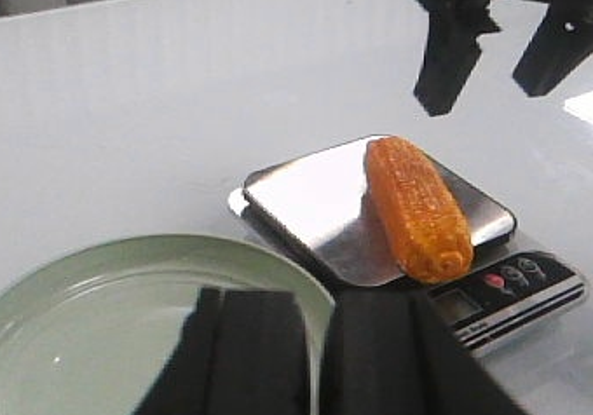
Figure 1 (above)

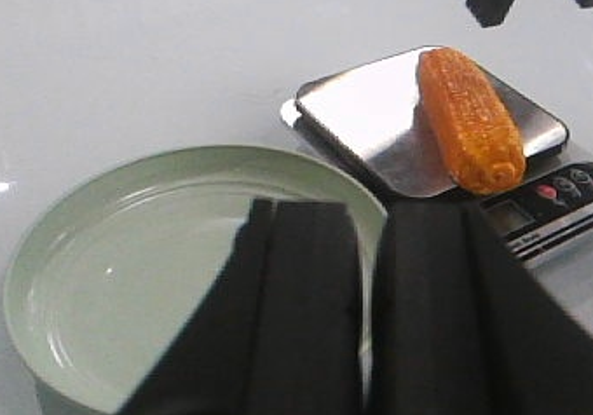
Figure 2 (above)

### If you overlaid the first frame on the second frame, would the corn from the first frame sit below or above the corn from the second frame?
below

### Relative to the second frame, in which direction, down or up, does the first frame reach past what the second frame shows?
up

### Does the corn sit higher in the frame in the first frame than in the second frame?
no

